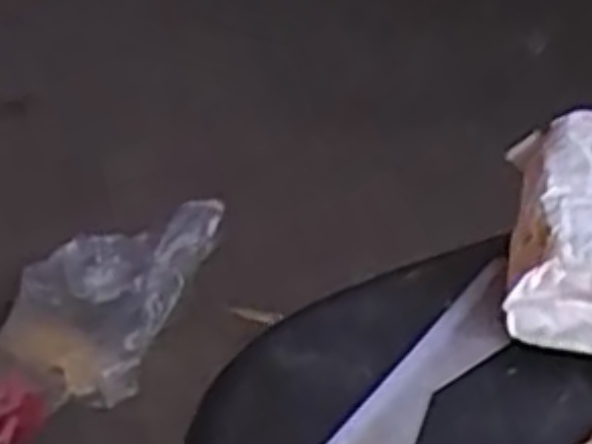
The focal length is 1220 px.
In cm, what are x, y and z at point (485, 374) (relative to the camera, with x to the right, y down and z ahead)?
(5.7, 4.6, 36.5)

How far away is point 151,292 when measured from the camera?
100.8 cm

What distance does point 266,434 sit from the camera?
33.7 cm

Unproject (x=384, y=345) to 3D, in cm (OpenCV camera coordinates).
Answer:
(2.7, 3.7, 36.9)

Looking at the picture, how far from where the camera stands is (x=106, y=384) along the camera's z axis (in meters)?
1.05

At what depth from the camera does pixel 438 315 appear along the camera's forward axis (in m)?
0.38

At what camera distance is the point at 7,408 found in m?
0.94

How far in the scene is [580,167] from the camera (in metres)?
0.38

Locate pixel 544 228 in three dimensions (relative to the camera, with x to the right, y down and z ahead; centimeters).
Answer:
(7.4, 0.2, 36.0)

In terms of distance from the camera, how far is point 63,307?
3.296 ft

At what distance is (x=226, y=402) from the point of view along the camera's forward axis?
348mm

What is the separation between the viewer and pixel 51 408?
100.4 centimetres
